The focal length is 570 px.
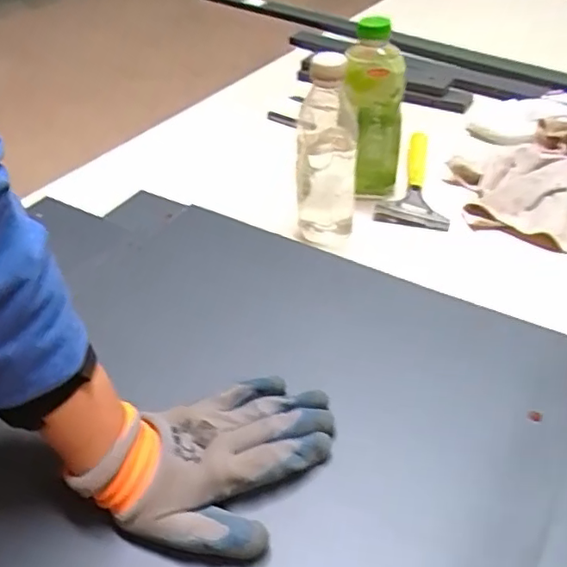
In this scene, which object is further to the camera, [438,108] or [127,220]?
[438,108]

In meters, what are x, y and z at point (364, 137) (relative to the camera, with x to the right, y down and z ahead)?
(0.105, -0.191, 0.743)

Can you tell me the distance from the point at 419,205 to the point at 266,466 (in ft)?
1.559

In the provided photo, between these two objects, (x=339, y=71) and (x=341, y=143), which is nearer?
(x=339, y=71)

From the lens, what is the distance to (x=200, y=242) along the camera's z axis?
0.668m

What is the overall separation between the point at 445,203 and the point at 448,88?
1.114ft

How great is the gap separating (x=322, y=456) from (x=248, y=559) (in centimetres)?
9.0

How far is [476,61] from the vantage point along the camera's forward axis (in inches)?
44.81

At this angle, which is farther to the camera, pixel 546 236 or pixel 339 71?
pixel 546 236

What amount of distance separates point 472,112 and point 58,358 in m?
0.861

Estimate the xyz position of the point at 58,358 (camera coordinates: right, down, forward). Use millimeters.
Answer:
(-131, 44, 331)

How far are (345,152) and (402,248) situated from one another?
0.521ft

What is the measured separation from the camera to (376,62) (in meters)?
0.704

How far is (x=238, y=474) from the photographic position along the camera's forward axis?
1.267 ft

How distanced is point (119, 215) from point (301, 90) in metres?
0.461

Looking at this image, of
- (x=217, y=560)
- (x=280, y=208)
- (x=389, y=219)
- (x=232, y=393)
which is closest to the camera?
(x=217, y=560)

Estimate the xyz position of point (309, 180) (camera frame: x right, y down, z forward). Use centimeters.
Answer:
(3.4, -13.4, 73.9)

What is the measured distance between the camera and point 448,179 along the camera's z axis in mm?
827

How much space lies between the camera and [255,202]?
1275 mm

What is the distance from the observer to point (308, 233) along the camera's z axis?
75.8 centimetres

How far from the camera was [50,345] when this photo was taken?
1.060ft

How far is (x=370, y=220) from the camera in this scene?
30.02 inches

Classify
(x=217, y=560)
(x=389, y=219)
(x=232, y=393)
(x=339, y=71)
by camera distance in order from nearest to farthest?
(x=217, y=560) < (x=232, y=393) < (x=339, y=71) < (x=389, y=219)
